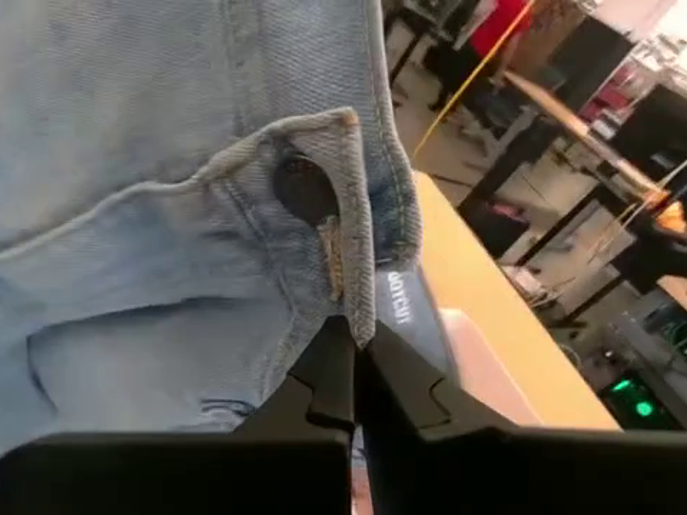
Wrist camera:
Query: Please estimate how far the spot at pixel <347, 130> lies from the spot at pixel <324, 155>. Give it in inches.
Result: 0.3
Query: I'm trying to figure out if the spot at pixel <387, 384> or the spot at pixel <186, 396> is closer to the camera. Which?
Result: spot at pixel <387, 384>
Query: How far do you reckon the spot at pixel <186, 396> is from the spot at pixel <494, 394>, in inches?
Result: 22.2
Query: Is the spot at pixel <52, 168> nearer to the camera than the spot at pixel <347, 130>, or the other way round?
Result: spot at pixel <347, 130>
